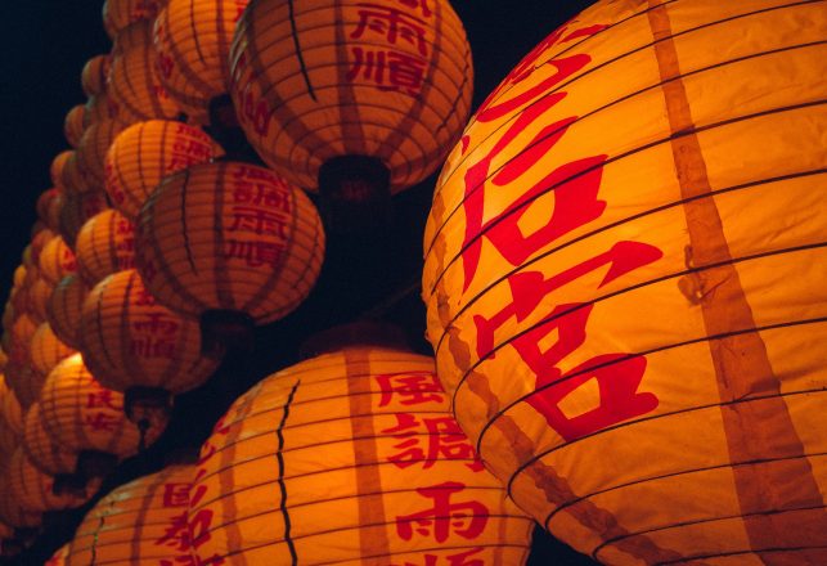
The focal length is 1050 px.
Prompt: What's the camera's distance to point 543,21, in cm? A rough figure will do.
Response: Approximately 236 cm.

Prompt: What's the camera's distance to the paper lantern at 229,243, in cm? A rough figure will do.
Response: Approximately 190 cm.

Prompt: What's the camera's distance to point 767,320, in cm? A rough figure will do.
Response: Approximately 87 cm.

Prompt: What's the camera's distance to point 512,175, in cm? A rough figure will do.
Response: Approximately 101 cm.

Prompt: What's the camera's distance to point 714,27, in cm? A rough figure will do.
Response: Approximately 96 cm.

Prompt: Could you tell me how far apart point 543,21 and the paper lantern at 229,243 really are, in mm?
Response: Approximately 938 mm.

